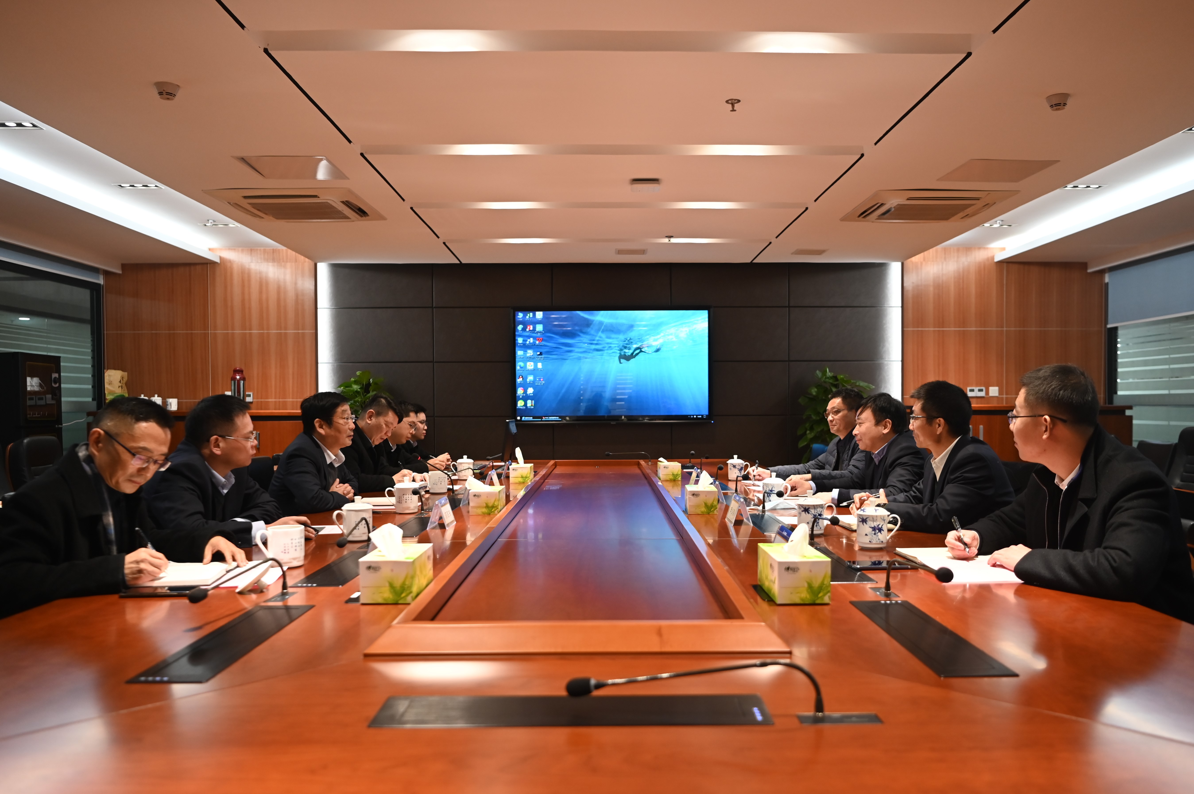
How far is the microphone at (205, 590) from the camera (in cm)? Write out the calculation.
Edges: (187, 594), (287, 583)
Physical size parallel to the image plane ≈ 20.8 cm
Size in the image = √((287 - 187)² + (594 - 583)²) = 101 px
Focal length ≈ 790 px
Depth = focal length × physical size / size in the image = 790 × 20.8 / 101 = 162.7 cm
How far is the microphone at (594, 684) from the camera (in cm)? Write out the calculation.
Edges: (570, 679), (823, 696)
Physical size parallel to the image plane ≈ 33.7 cm
Size in the image = √((823 - 570)² + (696 - 679)²) = 254 px
Depth = focal length × physical size / size in the image = 790 × 33.7 / 254 = 104.8 cm
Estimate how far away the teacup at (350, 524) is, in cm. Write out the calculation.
Edges: (333, 519), (372, 519)
Physical size parallel to the image plane ≈ 12.3 cm
Size in the image = 372 - 333 = 39 px
Depth = focal length × physical size / size in the image = 790 × 12.3 / 39 = 249.2 cm
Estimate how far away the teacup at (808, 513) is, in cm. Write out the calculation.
Edges: (813, 496), (813, 533)
Physical size parallel to the image plane ≈ 12.1 cm
Size in the image = 533 - 496 = 37 px
Depth = focal length × physical size / size in the image = 790 × 12.1 / 37 = 258.4 cm
